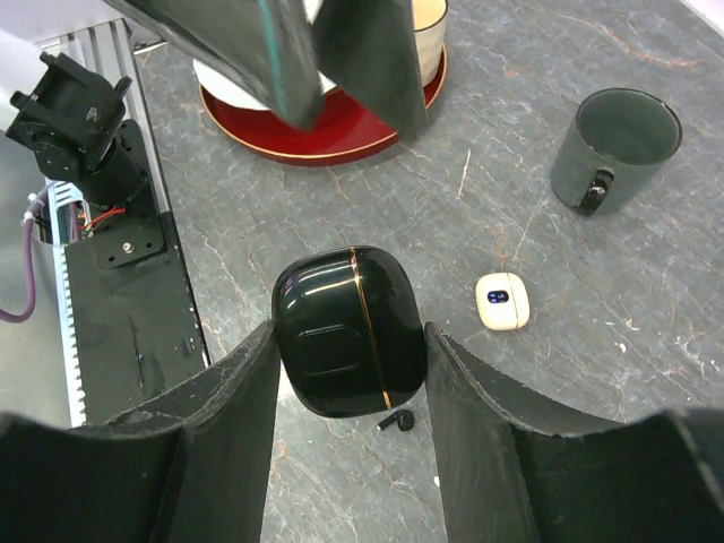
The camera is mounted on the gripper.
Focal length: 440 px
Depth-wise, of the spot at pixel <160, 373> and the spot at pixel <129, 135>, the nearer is the spot at pixel <160, 373>.
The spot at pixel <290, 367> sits 132 mm from the camera.
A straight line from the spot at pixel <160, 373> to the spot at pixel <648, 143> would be 504 mm long.
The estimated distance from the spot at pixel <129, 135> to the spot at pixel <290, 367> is 507 mm.
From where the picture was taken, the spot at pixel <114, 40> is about 612 mm away.
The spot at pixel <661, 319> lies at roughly 401 mm from the camera.
